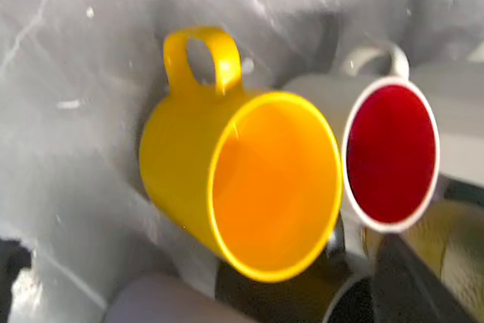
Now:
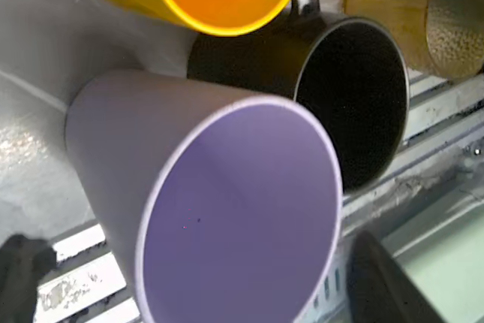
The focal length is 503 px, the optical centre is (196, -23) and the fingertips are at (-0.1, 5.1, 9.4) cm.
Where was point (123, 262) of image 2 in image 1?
out of view
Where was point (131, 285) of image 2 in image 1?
out of view
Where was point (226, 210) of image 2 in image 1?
out of view
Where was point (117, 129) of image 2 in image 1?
out of view
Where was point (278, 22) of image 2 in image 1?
[307, 260]
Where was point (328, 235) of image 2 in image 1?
out of view
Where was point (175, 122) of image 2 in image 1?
out of view
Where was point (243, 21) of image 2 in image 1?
[279, 266]
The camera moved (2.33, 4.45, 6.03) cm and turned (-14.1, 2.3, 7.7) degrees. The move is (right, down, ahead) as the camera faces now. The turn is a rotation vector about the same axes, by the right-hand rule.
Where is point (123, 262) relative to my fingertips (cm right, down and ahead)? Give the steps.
In image 1: out of view, so can't triangulate
Depth ~ 16.4 cm
Right of the camera ~ -2.4 cm
Down from the camera ~ 8.7 cm
From the fingertips = (right, down, depth) - fingertips = (-2.4, 8.7, 16.4) - (-0.1, 5.1, 9.4) = (-2.3, 3.6, 7.0) cm
Would closing now pinch that exact spot? no
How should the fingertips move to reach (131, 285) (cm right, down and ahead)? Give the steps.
In image 1: out of view, so can't triangulate
Depth ~ 15.5 cm
Right of the camera ~ -2.0 cm
Down from the camera ~ 8.9 cm
From the fingertips = (right, down, depth) - fingertips = (-2.0, 8.9, 15.5) - (-0.1, 5.1, 9.4) = (-1.9, 3.8, 6.1) cm
Would closing now pinch that exact spot? no
